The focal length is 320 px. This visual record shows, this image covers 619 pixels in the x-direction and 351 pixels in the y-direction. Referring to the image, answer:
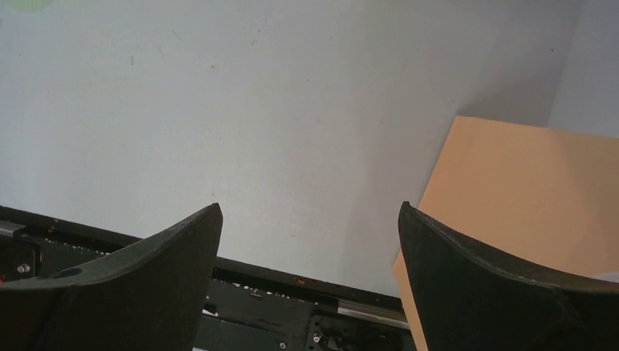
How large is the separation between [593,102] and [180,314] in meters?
0.462

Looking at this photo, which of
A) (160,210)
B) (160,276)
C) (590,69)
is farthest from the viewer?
(160,210)

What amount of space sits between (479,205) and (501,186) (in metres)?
0.027

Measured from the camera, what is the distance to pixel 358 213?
0.407 meters

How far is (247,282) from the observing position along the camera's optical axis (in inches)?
17.46

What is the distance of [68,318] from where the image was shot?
55 millimetres

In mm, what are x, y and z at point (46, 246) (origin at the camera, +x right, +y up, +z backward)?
(-391, -103, -458)

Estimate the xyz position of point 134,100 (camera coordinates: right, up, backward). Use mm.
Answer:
(-230, 97, -404)

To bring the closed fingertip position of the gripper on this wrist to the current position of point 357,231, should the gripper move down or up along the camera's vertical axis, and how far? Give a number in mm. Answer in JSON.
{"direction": "down", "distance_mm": 56}

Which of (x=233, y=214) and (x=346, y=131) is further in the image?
(x=233, y=214)

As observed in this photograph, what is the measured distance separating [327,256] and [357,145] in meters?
0.154

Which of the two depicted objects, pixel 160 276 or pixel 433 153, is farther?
pixel 433 153

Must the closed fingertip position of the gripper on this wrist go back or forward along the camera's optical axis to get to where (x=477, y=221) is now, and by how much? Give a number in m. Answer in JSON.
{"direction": "forward", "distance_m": 0.114}

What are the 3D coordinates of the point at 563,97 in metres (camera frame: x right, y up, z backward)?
(0.289, 0.089, -0.357)

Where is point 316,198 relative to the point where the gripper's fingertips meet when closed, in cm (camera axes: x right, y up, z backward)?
(0.7, -1.3, -25.9)

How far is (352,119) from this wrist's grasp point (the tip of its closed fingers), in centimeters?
25.4

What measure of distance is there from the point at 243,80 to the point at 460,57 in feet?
0.841

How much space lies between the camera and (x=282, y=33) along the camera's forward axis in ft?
1.215

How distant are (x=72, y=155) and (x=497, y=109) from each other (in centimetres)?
55.2

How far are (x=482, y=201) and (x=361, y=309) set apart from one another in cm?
24.7

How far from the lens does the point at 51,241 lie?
455 mm

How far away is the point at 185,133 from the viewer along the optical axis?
40.7 cm

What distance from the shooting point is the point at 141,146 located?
0.416 m

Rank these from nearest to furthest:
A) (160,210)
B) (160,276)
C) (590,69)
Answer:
(160,276), (590,69), (160,210)

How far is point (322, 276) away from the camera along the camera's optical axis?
0.430 m

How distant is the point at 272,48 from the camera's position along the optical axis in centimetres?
37.5
